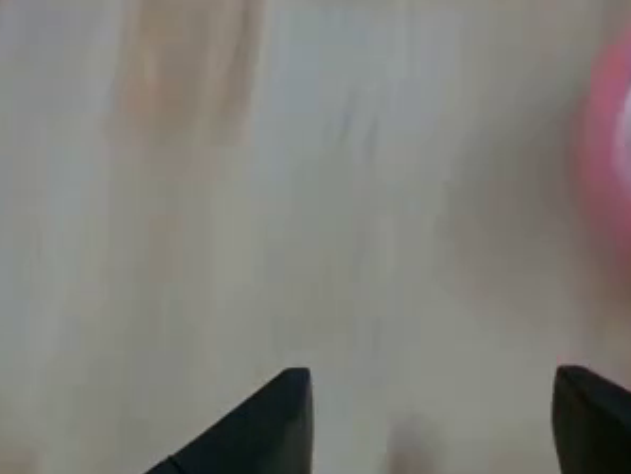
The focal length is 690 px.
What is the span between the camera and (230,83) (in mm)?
199

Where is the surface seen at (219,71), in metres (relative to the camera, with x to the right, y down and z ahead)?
(-0.026, -0.046, 0.202)

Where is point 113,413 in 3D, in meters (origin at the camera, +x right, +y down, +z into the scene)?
(-0.050, 0.044, 0.175)

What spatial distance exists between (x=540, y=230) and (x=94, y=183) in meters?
0.121

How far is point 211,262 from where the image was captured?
0.183 m

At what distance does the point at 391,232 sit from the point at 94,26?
0.368 ft

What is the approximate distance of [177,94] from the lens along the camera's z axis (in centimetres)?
20.2

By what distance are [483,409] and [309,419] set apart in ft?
0.238

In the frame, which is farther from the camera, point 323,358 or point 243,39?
point 243,39

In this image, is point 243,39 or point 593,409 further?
point 243,39

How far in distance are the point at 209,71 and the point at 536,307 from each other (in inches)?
4.39

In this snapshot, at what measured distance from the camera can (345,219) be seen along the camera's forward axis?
0.178 meters

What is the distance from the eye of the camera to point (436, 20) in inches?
7.53

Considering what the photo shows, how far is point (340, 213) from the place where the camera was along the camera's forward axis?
7.04 inches

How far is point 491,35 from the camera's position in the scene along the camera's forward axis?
0.186 meters

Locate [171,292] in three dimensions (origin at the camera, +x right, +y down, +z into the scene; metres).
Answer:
(-0.037, 0.015, 0.182)

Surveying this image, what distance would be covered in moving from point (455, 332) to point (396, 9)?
0.092m

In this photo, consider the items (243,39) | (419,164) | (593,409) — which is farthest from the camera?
(243,39)

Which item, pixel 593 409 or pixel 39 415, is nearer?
pixel 593 409

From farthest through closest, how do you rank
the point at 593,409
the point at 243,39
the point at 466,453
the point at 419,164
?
1. the point at 243,39
2. the point at 419,164
3. the point at 466,453
4. the point at 593,409

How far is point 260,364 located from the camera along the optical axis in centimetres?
17.0

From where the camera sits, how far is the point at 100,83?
20.9 centimetres

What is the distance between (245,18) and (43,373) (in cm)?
11.2
